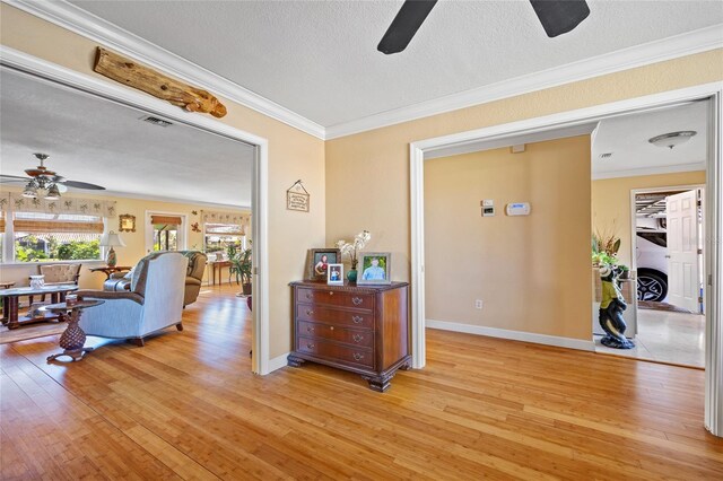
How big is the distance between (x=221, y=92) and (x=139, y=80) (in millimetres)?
629

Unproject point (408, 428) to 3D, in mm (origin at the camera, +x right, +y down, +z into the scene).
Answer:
(296, 1186, 1983)

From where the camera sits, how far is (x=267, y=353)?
2.87 m

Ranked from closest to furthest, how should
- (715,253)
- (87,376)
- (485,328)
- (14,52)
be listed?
(14,52), (715,253), (87,376), (485,328)

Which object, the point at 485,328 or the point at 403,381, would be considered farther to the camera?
the point at 485,328

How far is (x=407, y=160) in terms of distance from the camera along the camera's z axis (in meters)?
3.04

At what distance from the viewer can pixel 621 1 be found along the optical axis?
1.71m

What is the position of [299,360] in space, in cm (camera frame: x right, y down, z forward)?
(-59, 115, 300)

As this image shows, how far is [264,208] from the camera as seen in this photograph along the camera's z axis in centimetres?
287

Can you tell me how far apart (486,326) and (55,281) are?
7.83 metres

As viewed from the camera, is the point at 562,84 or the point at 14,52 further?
the point at 562,84

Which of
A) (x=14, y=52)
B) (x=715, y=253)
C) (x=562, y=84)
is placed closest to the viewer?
(x=14, y=52)

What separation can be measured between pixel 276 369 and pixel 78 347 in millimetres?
2267

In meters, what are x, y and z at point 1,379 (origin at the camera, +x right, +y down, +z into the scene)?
(-3.19, 1.24, 2.79)

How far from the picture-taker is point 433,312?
4.34 m

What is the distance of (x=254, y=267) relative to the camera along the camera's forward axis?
2.89 meters

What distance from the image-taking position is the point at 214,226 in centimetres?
934

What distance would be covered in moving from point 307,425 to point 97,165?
17.3 ft

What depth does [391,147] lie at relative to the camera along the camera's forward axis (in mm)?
3145

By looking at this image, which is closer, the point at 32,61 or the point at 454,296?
the point at 32,61

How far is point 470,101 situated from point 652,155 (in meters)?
3.69

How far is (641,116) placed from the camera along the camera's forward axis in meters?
3.19

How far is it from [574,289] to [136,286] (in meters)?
5.10
